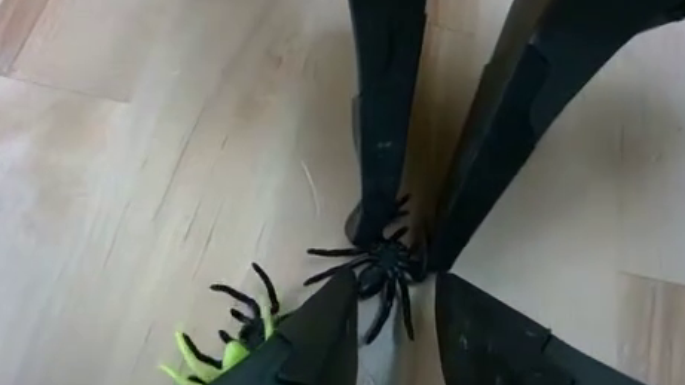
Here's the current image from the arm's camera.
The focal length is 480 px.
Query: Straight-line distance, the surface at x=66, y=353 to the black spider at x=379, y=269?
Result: 0.070 metres
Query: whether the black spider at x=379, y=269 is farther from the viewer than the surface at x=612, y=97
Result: No
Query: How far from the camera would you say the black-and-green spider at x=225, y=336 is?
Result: 0.105 metres
